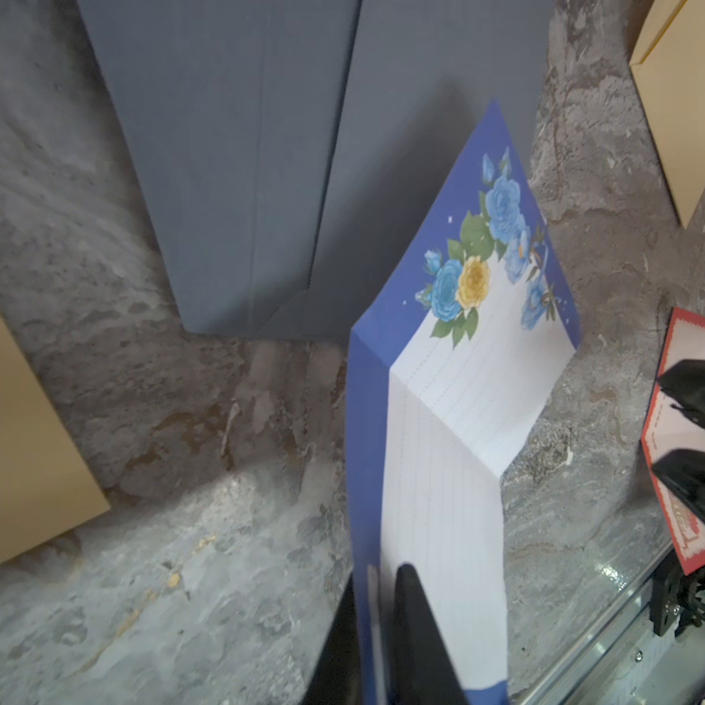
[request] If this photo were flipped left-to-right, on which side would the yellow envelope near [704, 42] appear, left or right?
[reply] Left.
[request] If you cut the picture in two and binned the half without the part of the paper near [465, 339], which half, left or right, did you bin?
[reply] Left.
